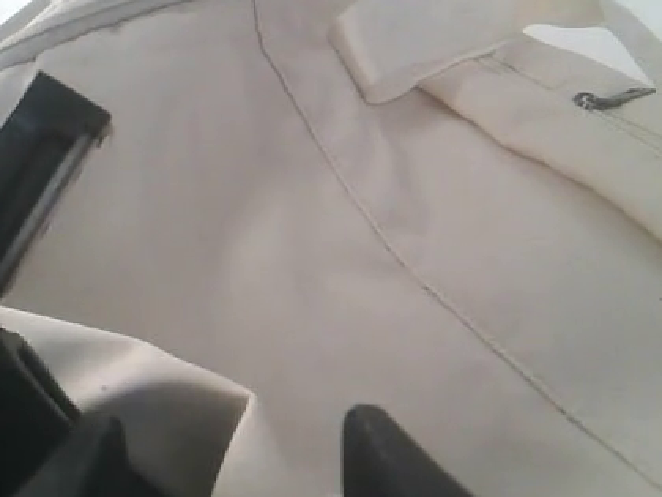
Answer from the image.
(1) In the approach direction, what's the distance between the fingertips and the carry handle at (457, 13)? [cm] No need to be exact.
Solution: About 25 centimetres.
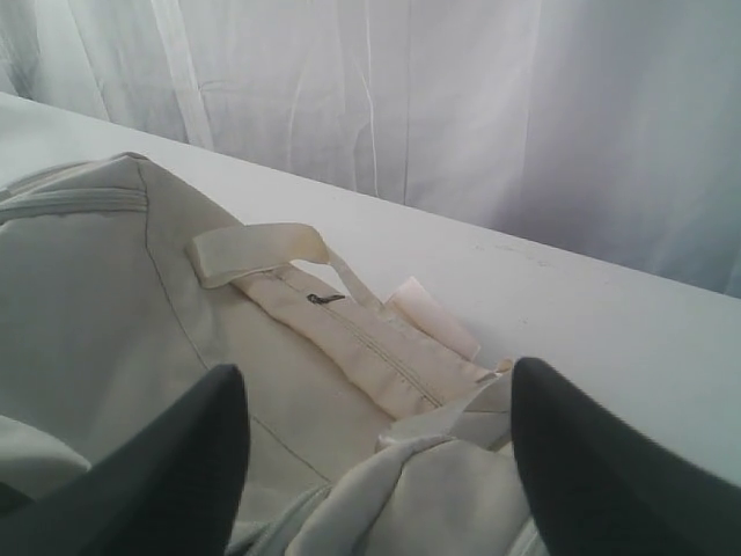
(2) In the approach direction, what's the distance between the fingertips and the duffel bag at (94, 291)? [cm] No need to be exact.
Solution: About 26 centimetres.
